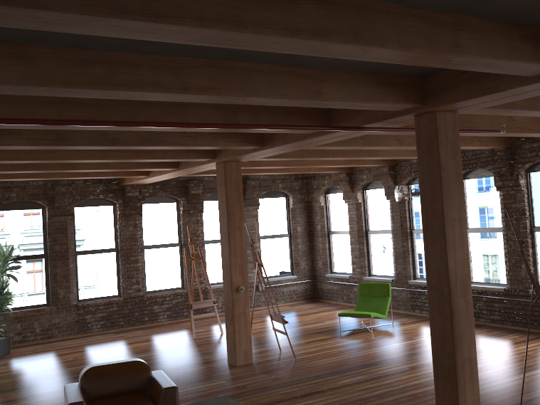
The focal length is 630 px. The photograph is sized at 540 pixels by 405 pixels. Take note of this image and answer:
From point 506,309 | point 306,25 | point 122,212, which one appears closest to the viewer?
point 306,25

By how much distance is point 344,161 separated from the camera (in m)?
12.6

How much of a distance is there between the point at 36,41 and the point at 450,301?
406cm

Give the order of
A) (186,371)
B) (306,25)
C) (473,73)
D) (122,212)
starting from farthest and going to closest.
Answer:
(122,212)
(186,371)
(473,73)
(306,25)

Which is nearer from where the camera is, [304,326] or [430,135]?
[430,135]

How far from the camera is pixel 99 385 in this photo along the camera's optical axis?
6.72 metres

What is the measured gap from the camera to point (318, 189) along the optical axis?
15708 mm

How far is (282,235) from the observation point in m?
15.9

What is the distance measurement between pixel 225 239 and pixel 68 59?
18.9 ft

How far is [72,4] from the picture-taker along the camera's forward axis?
2670 millimetres

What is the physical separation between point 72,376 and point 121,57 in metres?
6.75

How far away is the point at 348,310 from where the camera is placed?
14103 mm

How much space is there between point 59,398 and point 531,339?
23.3 ft

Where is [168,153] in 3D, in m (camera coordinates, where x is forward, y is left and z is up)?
(9.11, 1.47, 0.71)

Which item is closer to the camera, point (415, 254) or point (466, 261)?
point (466, 261)

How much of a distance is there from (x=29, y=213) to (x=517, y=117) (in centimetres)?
944

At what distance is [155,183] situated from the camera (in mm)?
14031

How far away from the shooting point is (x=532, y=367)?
830 centimetres

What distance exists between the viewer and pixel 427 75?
567cm

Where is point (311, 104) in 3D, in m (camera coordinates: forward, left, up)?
(5.29, -0.35, 0.82)

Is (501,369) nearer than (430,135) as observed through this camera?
No

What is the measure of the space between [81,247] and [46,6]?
11.3 metres

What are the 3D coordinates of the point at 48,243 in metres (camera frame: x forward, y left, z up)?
(12.94, 4.50, -0.82)
